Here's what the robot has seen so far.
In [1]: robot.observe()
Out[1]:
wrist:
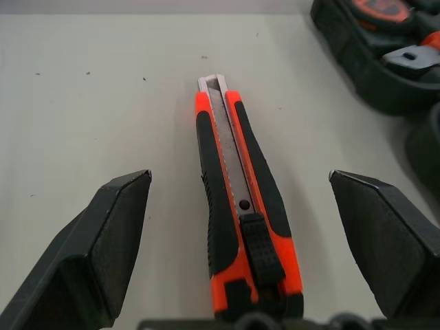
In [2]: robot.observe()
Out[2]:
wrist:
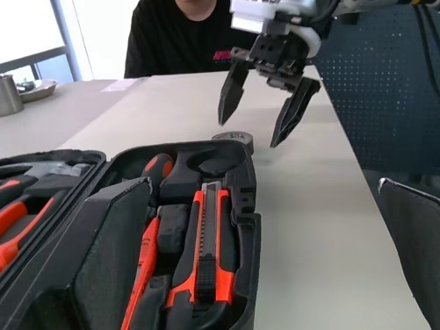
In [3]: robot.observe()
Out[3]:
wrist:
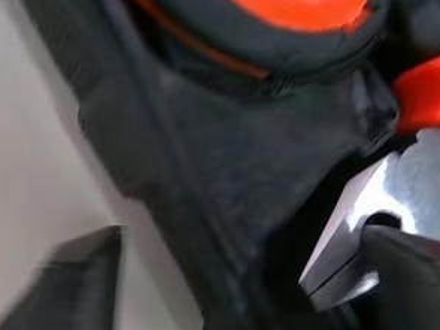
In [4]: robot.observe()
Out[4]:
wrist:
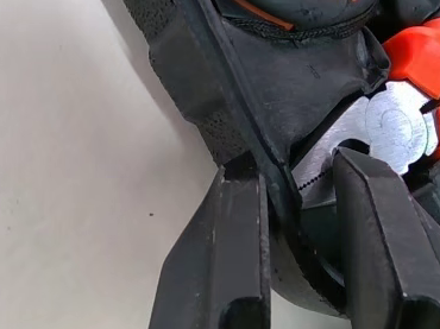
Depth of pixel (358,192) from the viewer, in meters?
0.081 meters

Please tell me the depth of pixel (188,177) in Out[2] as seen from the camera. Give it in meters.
0.310 meters

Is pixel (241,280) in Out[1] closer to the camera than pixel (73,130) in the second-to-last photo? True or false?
true

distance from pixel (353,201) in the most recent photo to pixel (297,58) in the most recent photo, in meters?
0.039 meters

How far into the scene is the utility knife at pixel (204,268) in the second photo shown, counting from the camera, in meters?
0.214 meters

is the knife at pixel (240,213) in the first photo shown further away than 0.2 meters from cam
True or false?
false

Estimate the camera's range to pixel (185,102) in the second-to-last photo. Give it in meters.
0.101 meters

